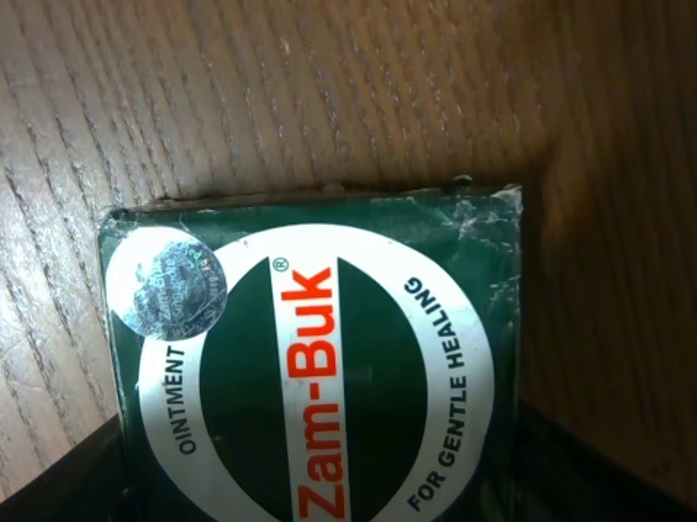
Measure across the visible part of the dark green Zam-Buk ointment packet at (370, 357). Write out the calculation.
Actual span: about 6.1 cm
Edges: (114, 362), (517, 355)
Apparent span = sqrt((517 - 114)^2 + (362 - 355)^2) = 403 px
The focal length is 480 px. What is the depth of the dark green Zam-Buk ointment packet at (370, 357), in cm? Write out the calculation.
Distance = focal length * actual span / apparent span = 480 * 6.1 / 403 = 7.3 cm
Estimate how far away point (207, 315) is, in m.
0.070
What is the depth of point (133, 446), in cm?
7.5
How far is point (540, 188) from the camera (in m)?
0.091
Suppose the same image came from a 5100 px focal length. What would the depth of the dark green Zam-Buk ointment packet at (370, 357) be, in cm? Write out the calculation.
Distance = focal length * actual span / apparent span = 5100 * 6.1 / 403 = 77.2 cm
